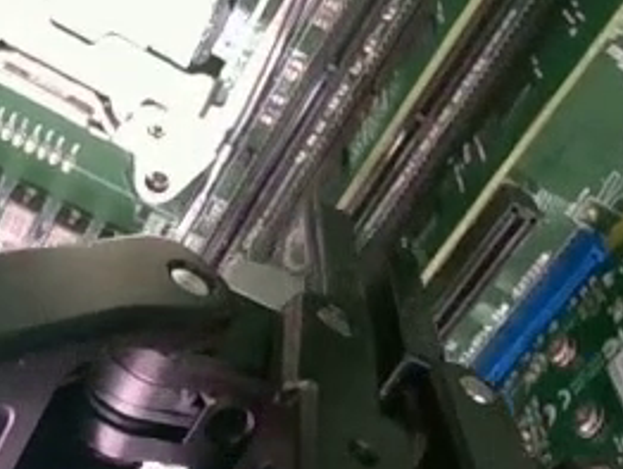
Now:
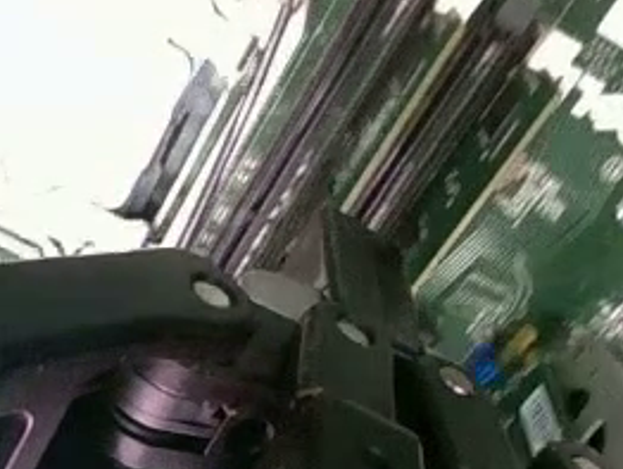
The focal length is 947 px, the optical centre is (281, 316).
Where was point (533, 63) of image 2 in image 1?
out of view
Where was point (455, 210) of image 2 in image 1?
[580, 39]
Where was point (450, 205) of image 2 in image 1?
[572, 37]
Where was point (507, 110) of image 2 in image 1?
out of view
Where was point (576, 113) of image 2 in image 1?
out of view
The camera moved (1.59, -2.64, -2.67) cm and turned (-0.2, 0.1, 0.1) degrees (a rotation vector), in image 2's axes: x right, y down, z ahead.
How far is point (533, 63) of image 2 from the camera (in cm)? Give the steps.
Match in image 1: out of view, so can't triangulate
Depth ≈ 17.3 cm
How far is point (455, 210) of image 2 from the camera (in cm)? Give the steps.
Match in image 1: (580, 39)
Lens distortion: small
Corrected for the turn = (580, 39) rotated by (0.2, -0.1, -0.1) degrees = (578, 35)
Shift in y = 35 - 210 = -175 px
Pixels from centre = 35 - 316 = -281 px
Depth = (focal length · move down - pixels from centre · move ahead) / shift = (947 · (-2.64) - (-281) · (-2.67)) / (-175) = (-2500.08 - 750.27) / (-175) = -3250.35 / (-175) = 18.6 cm
